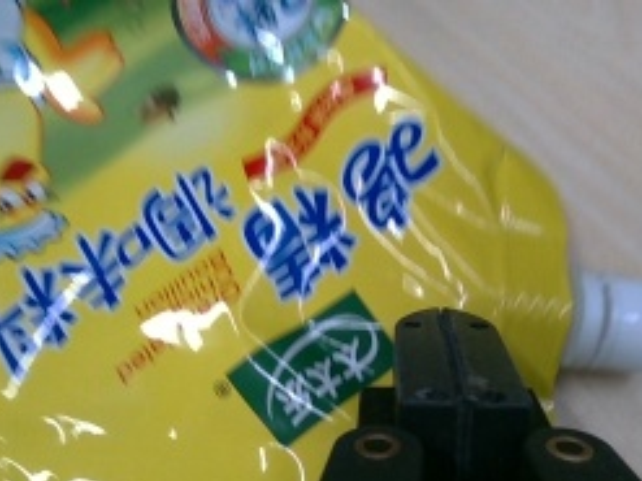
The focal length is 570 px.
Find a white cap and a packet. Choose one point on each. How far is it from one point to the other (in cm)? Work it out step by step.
White cap: at (627, 315), depth ~ 11.5 cm
Packet: at (165, 188), depth ~ 12.4 cm
Difference across the image ~ 10.2 cm
Depth difference = 12.4 - 11.5 = 0.9 cm
Straight-line distance = sqrt(difference across the image**2 + depth difference**2) = sqrt(10.2**2 + 0.9**2) = 10.2 cm
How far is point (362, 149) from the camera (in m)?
0.125
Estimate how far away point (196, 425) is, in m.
0.112
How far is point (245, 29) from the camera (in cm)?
12.8
